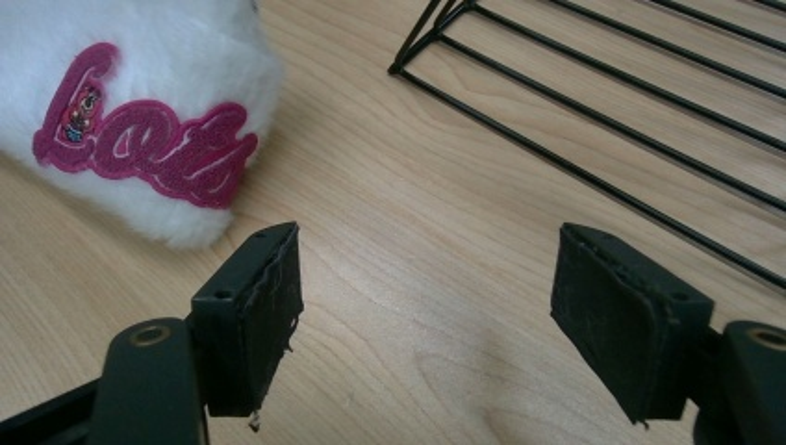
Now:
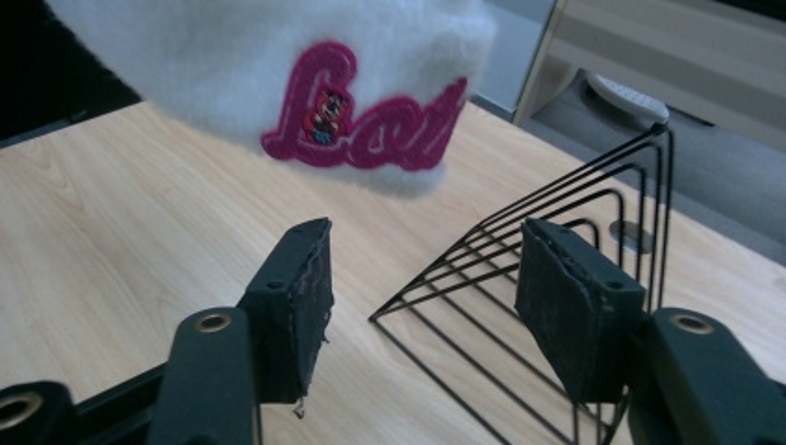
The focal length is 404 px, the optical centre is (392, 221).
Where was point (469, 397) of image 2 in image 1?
[578, 158]
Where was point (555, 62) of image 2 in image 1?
out of view
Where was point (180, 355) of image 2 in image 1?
on the gripper
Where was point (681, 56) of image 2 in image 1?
out of view
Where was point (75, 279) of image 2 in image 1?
out of view
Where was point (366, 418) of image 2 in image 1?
[404, 206]
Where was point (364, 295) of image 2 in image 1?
[376, 41]
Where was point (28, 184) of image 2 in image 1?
out of view
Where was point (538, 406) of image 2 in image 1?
[702, 159]
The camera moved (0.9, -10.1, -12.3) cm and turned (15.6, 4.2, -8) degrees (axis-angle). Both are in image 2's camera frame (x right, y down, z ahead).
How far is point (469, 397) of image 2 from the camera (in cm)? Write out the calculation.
Match in image 1: (578, 158)
Lens distortion: small
With the camera's turn undone = (578, 158) rotated by (-15.6, -4.2, 8) degrees = (543, 292)
Disparity in y = 292 - 397 = -105 px
Pixels from centre = 292 - 221 = 71 px
Depth = (focal length * move down - pixels from centre * move ahead) / disparity = (404 * (-10.1) - 71 * (-12.3)) / (-105) = (-4080.4 - (-873.3)) / (-105) = -3207.1 / (-105) = 30.5 cm
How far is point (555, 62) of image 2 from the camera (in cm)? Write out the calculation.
Match in image 1: out of view, so can't triangulate
Depth ≈ 154.9 cm
